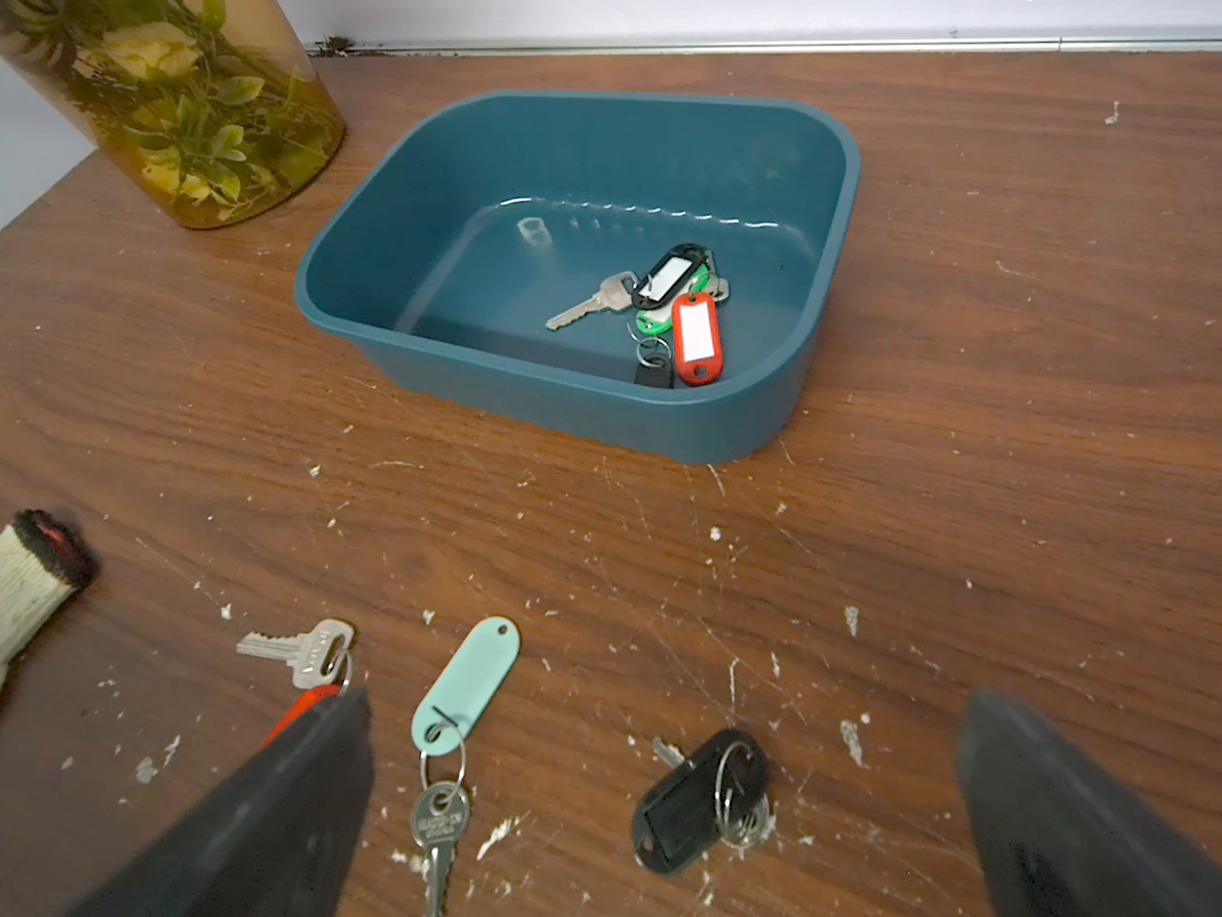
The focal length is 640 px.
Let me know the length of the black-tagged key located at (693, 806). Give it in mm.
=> 50 mm.
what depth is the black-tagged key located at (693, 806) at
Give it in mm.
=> 206 mm.
